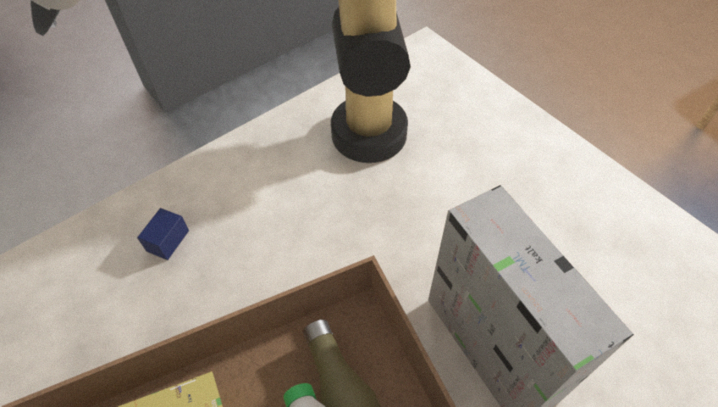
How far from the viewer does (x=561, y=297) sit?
0.441 m

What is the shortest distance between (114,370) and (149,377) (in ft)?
0.177

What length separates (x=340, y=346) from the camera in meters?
0.619

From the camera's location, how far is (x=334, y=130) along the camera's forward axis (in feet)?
2.545

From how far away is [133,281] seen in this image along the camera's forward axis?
67.4 cm

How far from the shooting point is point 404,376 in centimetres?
59.8

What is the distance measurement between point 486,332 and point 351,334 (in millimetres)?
169

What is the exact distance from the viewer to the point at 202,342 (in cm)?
58.0

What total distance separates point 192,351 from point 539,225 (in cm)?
46.7

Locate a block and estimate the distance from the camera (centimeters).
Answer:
(163, 233), 67.1 centimeters

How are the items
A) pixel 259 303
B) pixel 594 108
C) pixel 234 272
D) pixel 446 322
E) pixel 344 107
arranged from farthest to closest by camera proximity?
1. pixel 594 108
2. pixel 344 107
3. pixel 234 272
4. pixel 446 322
5. pixel 259 303

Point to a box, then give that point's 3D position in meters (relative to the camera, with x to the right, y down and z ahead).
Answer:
(519, 304), at (0.134, 0.085, 0.444)

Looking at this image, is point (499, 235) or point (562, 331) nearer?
point (562, 331)

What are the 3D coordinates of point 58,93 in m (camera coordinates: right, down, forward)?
(-1.087, -0.397, 1.921)

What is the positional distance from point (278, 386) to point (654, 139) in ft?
5.387

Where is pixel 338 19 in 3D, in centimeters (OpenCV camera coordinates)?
(-2.6, -23.2, 66.9)

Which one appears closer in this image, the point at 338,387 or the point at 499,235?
the point at 499,235

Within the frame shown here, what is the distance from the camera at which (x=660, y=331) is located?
24.77 inches

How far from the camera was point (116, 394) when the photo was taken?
0.588 meters
